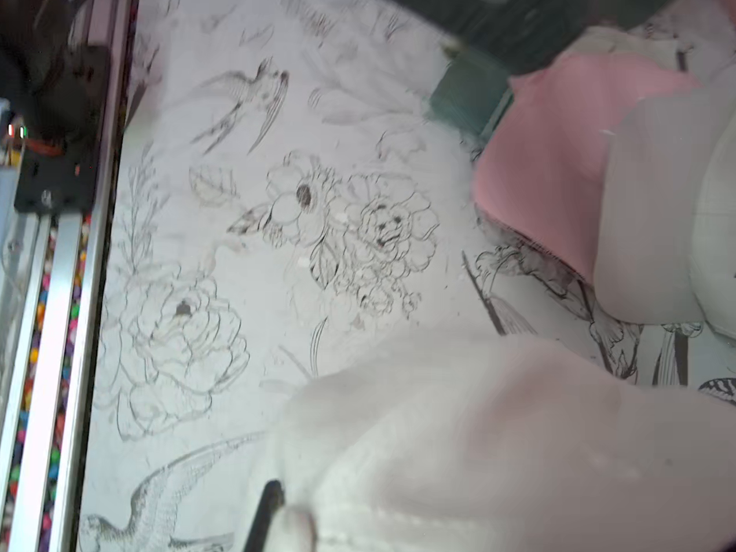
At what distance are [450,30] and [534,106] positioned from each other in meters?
0.362

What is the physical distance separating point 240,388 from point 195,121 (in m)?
0.266

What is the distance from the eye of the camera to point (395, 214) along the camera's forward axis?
39.2cm

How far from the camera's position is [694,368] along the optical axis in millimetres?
391

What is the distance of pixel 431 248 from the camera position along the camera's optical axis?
0.386m

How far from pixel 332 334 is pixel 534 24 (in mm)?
276

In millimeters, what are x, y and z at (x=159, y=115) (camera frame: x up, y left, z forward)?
(161, 223, 385)

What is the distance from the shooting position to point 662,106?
0.361 meters

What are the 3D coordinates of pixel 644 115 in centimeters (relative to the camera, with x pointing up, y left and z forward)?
(11.9, -21.5, 36.3)

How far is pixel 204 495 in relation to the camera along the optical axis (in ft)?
0.911

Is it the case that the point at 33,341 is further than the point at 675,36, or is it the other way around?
the point at 675,36

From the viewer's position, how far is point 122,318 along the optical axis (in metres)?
0.309

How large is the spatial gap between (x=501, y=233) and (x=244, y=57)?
330mm

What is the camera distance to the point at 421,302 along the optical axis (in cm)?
36.5

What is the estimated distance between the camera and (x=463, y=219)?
1.321 ft

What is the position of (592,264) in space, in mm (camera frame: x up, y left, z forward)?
(8, -178, 362)

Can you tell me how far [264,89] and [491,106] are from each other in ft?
0.783

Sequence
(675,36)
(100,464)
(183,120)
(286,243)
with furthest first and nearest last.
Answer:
(675,36) → (183,120) → (286,243) → (100,464)

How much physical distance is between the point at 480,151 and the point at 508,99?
0.184 feet

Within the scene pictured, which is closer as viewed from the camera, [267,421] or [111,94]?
[267,421]

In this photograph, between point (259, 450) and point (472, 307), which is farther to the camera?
point (472, 307)

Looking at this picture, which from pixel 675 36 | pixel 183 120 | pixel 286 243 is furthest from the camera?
pixel 675 36

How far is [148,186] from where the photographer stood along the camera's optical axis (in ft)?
1.168
